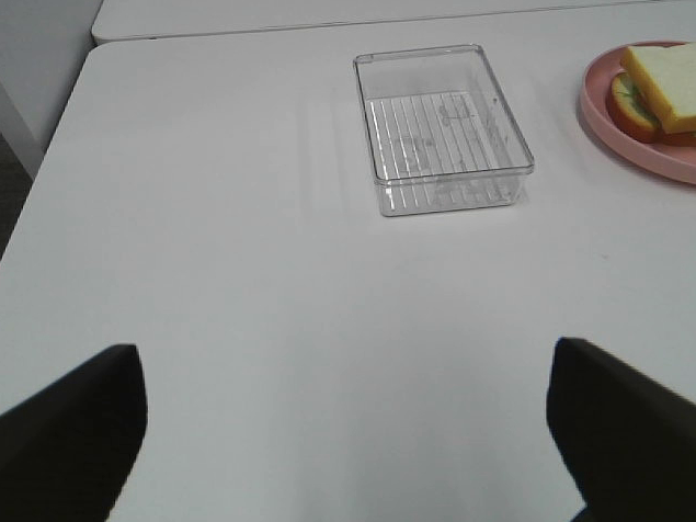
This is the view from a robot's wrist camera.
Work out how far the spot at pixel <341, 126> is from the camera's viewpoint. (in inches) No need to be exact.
22 inches
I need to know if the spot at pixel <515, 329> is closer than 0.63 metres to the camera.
Yes
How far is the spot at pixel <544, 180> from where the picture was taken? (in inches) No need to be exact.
20 inches
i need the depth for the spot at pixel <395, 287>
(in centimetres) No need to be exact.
43 centimetres
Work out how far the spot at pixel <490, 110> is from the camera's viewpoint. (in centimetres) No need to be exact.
53 centimetres
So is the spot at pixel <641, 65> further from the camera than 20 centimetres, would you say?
Yes
